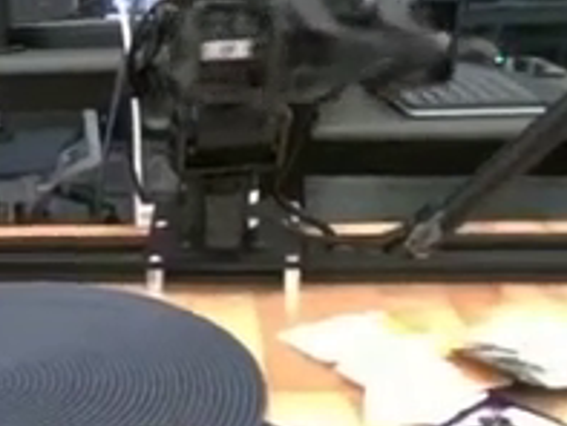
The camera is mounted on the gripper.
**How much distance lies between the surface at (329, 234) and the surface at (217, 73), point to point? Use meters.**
0.261

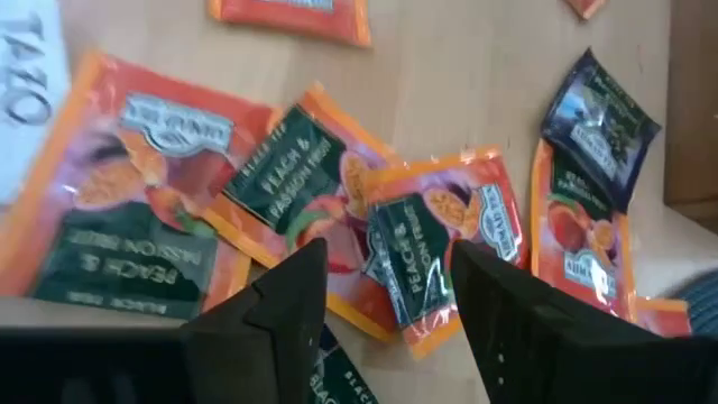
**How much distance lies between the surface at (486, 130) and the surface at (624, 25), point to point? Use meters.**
0.149

